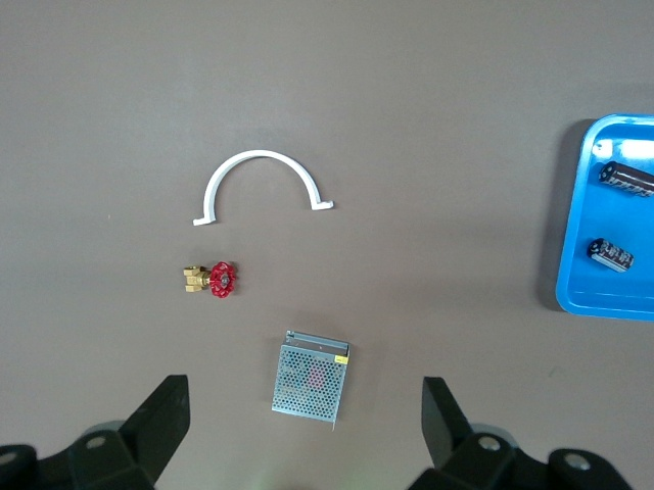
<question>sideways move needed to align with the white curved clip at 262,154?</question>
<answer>left by 3.3 inches</answer>
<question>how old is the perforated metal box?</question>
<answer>Can't tell its age from a photo.</answer>
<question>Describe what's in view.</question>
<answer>A grey surface holds a white curved bar, a brass fitting with a red handwheel, and a perforated metal box with a yellow label. A blue tray at the right edge holds two dark cylindrical parts. Black gripper fingers show at the bottom corners.</answer>
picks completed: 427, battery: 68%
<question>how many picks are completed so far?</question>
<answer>427 picks are completed.</answer>
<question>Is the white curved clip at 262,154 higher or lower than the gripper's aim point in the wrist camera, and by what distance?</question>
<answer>up by 6.2 inches</answer>
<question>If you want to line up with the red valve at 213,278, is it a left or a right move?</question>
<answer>left</answer>
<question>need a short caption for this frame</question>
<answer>Gripper view of assorted hardware and a blue tray</answer>
